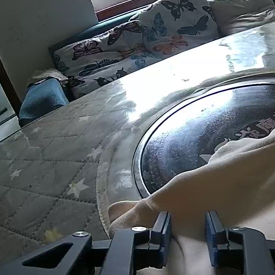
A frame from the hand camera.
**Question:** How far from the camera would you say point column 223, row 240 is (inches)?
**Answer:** 4.0 in

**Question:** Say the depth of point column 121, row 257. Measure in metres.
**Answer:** 0.081 m

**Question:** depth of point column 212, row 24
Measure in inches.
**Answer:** 68.5 in

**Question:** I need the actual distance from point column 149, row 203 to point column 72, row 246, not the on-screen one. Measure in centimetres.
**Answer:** 8.9 cm

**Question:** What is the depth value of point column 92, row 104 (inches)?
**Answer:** 18.1 in

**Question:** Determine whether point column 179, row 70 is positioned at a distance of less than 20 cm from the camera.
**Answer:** no

